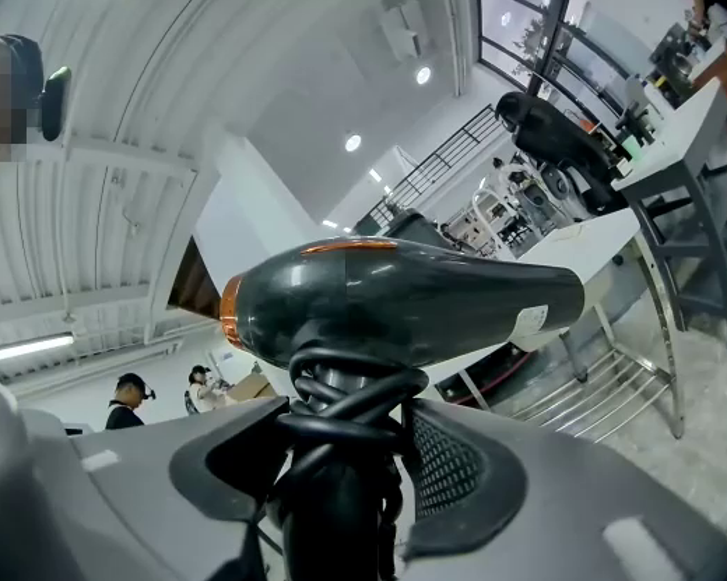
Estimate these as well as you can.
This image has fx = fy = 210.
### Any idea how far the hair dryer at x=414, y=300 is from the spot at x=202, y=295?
3.25m

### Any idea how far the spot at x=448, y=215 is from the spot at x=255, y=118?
5.55m

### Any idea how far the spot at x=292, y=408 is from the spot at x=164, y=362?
4.52m

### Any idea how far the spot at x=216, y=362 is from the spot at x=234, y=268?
3.21m

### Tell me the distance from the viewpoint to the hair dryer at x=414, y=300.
0.10m

